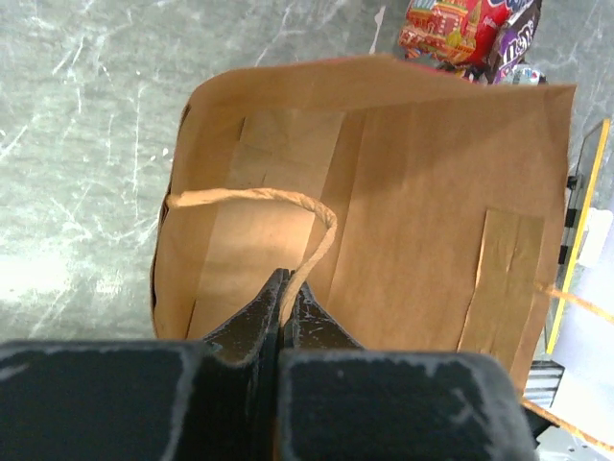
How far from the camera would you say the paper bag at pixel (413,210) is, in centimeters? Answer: 30.4 cm.
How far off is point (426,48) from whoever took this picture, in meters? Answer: 0.387 m.
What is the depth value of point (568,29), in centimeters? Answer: 55.3 cm.
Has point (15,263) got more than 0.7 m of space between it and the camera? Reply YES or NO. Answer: NO.
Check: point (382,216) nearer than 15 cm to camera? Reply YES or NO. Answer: NO.
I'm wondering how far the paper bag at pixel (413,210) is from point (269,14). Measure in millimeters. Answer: 243 mm.
